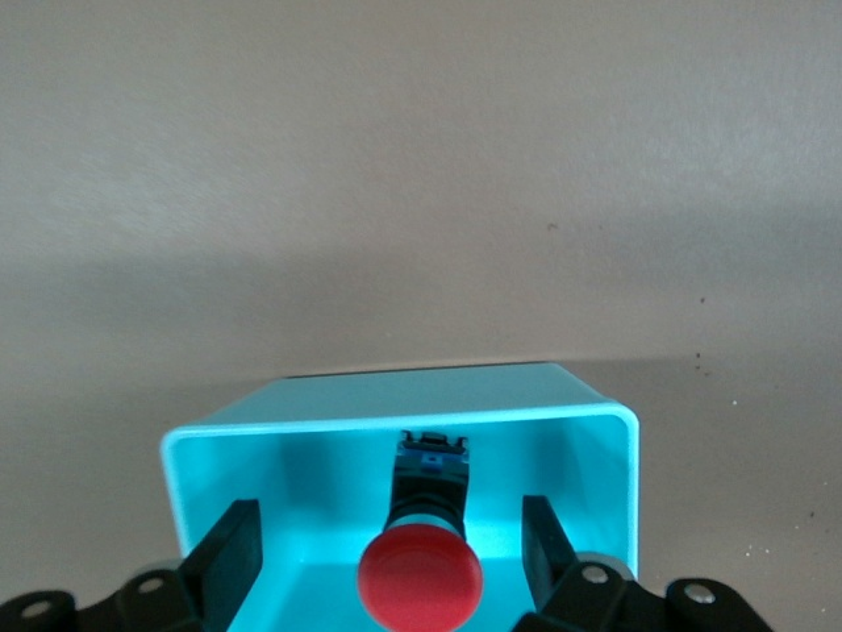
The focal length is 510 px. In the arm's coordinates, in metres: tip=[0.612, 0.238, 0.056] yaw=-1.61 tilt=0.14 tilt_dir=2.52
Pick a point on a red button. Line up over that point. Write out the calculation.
Red button: pixel (419, 576)
Spot straight below the gripper: (393, 514)
Gap right in the picture ≈ 0.009 m
Gap up in the picture ≈ -0.011 m
Picture right, in the arm's axes = (cos(yaw), sin(yaw)) = (cos(-1.61), sin(-1.61)) = (-0.039, -0.999)
Picture up, in the arm's axes = (-sin(yaw), cos(yaw)) = (0.999, -0.039)
Move = gap right × picture right + gap up × picture up = 0.009 × (-0.039, -0.999) + (-0.011) × (0.999, -0.039) = (-0.011, -0.009) m
New position = tip + move = (0.612, 0.238) + (-0.011, -0.009) = (0.601, 0.229) m
Length of the move = √((-0.011)² + (-0.009)²) = 0.014 m
Lined up before the move (within 0.02 m)? 0.014 < 0.02, so yes
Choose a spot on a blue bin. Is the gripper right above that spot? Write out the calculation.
Blue bin: pixel (305, 447)
Spot straight below the gripper: (393, 514)
Gap right in the picture ≈ -0.049 m
Gap up in the picture ≈ -0.007 m, after correcting for the viewing angle (in raw pixels, the point is above the landing spot)
Picture right, in the arm's axes = (cos(yaw), sin(yaw)) = (cos(-1.61), sin(-1.61)) = (-0.039, -0.999)
Picture up, in the arm's axes = (-sin(yaw), cos(yaw)) = (0.999, -0.039)
Move = gap right × picture right + gap up × picture up = -0.049 × (-0.039, -0.999) + (-0.007) × (0.999, -0.039) = (-0.005, 0.049) m
New position = tip + move = (0.612, 0.238) + (-0.005, 0.049) = (0.607, 0.287) m
Length of the move = √((-0.005)² + 0.049²) = 0.049 m
Lined up (within 0.02 m)? 0.049 ≥ 0.02, so no
